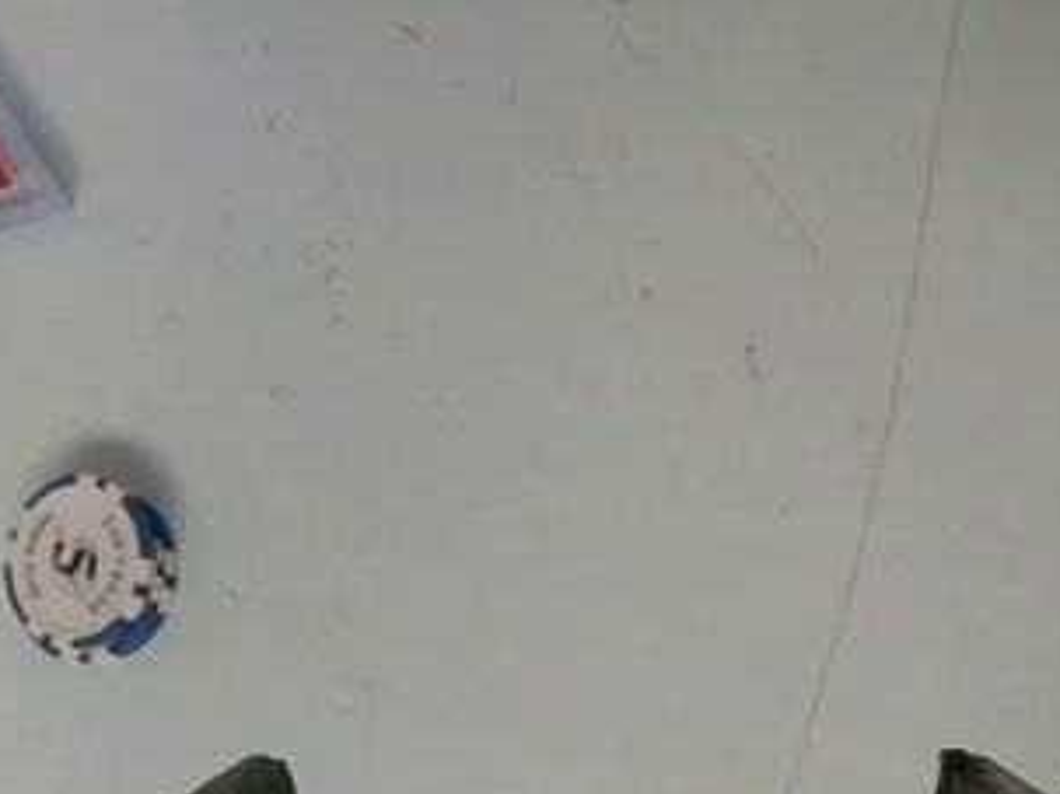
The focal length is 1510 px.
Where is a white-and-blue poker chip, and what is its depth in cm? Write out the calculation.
Pixel: (96, 564)
Endpoints: (90, 477), (90, 662)
Size in the image = 662 - 477 = 185 px
Physical size ~ 4.2 cm
Depth = focal length * physical size / size in the image = 1510 * 4.2 / 185 = 34.3 cm
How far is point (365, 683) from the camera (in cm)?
32.5
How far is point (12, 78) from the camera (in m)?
0.368
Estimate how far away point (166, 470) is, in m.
0.345
